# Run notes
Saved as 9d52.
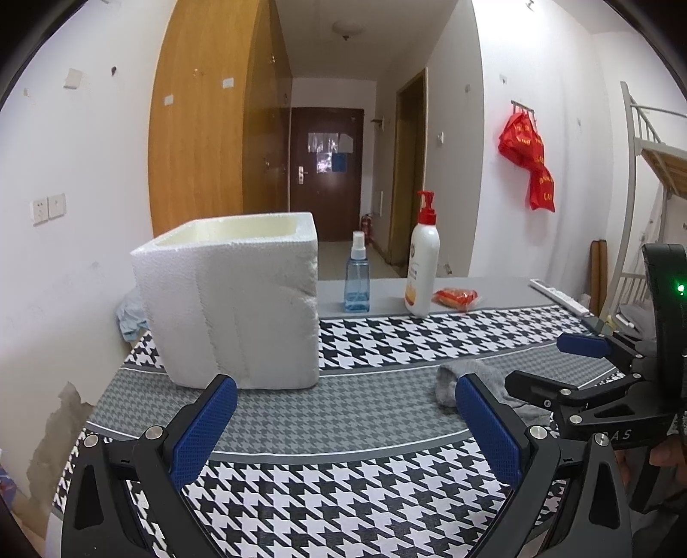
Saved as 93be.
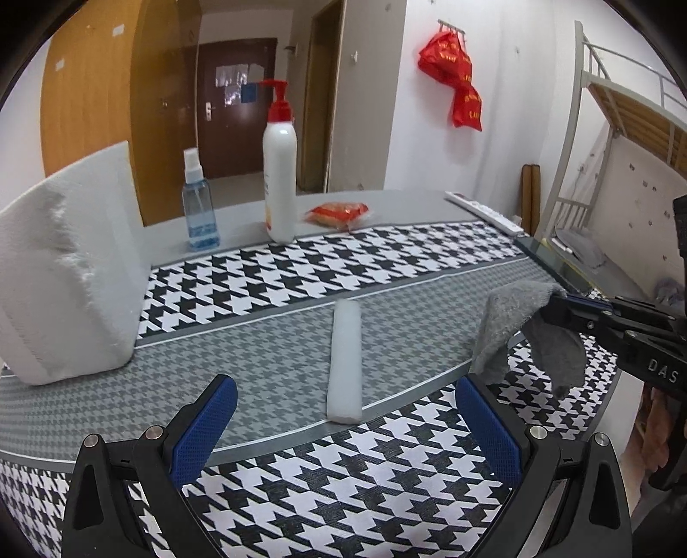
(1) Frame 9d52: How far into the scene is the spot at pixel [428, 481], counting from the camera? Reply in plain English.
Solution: 171 mm from the camera.
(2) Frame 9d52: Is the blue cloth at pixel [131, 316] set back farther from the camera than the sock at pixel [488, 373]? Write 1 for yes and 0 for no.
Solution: 1
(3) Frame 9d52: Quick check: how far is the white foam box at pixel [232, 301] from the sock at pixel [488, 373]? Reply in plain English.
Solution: I'd say 272 mm.
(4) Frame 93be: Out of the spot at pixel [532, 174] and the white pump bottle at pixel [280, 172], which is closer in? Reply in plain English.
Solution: It looks like the white pump bottle at pixel [280, 172] is nearer.
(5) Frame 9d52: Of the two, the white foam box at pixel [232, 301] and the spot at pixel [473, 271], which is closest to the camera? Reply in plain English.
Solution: It looks like the white foam box at pixel [232, 301] is nearer.
